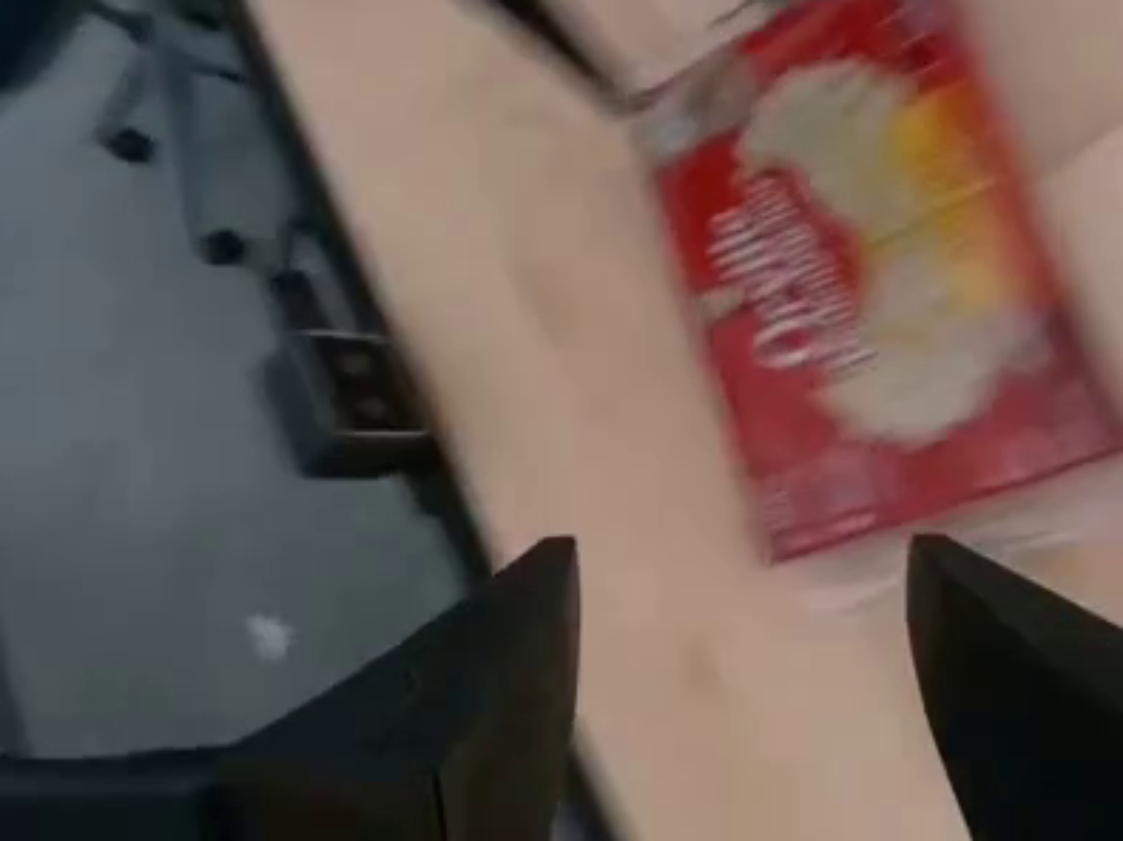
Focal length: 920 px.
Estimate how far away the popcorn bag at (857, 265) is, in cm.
27.4
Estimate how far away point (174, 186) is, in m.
1.751
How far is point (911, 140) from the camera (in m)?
0.256
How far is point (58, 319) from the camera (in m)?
1.902
